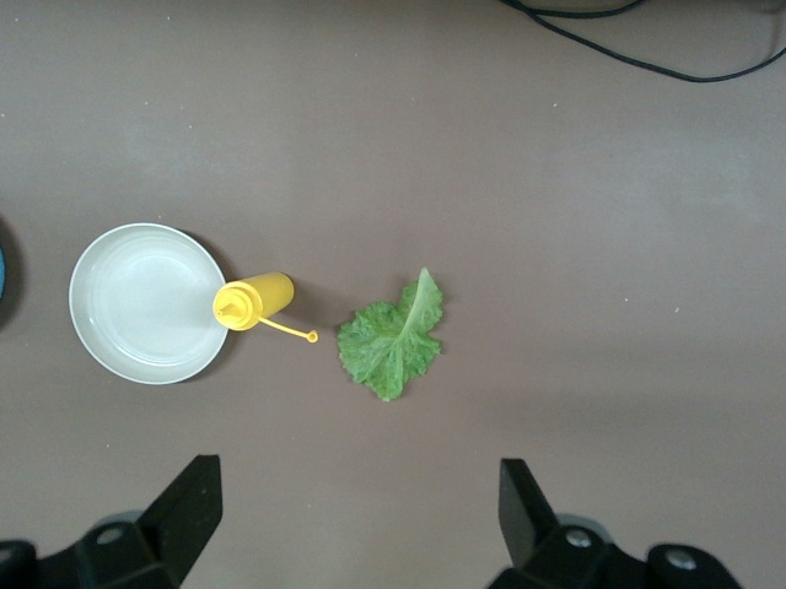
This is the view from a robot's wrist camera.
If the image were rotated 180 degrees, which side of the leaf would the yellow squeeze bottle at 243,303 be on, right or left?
Right.
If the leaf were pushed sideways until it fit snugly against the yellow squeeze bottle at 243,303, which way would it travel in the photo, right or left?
Left.
